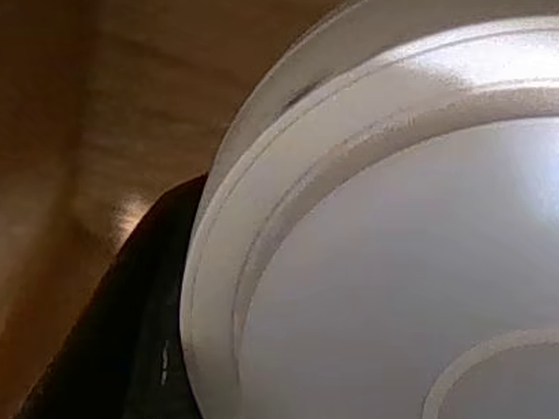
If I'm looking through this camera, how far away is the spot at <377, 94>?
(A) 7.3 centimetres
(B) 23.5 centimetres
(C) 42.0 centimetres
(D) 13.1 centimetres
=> A
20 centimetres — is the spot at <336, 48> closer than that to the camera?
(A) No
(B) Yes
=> B
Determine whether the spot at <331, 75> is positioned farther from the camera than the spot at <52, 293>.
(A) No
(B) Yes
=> A
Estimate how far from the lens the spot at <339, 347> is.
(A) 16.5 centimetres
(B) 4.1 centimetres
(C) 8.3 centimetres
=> C
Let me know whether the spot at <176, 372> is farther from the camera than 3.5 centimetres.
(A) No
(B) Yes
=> B
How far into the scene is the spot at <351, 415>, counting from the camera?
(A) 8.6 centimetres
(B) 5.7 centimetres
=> A
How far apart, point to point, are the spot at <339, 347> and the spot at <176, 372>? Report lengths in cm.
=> 1.6 centimetres
